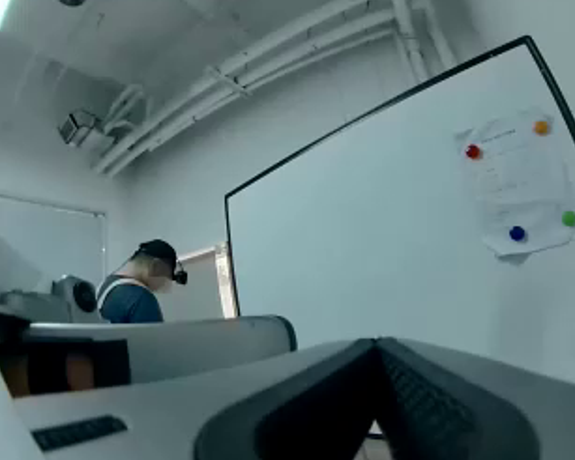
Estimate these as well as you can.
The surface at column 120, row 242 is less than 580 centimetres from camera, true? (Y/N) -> Y
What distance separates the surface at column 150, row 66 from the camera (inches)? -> 105 inches
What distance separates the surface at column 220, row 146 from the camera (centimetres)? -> 250 centimetres
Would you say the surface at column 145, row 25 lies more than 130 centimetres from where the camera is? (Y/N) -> Y
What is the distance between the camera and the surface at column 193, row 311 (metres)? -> 2.51 metres
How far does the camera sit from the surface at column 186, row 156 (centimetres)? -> 284 centimetres
